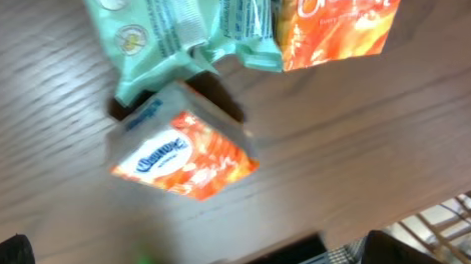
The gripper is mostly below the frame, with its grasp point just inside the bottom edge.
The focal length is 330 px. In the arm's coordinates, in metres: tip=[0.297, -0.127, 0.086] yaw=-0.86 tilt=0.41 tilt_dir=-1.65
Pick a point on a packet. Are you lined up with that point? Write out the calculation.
Packet: at (182, 153)
Going straight down, the gripper lands at: (146, 120)
Gap right in the image ≈ 0.014 m
Gap up in the image ≈ -0.017 m
Image right, in the arm's axes = (cos(yaw), sin(yaw)) = (cos(-0.86), sin(-0.86)) = (0.652, -0.758)
Image up, in the arm's axes = (-sin(yaw), cos(yaw)) = (0.758, 0.652)
Move = gap right · image right + gap up · image up = 0.014 · (0.652, -0.758) + (-0.017) · (0.758, 0.652) = (-0.004, -0.022) m
Goal = tip + move = (0.297, -0.127) + (-0.004, -0.022) = (0.293, -0.149) m
Distance to move = √((-0.004)² + (-0.022)²) = 0.022 m
Lined up (within 0.02 m)? 0.022 ≥ 0.02, so no
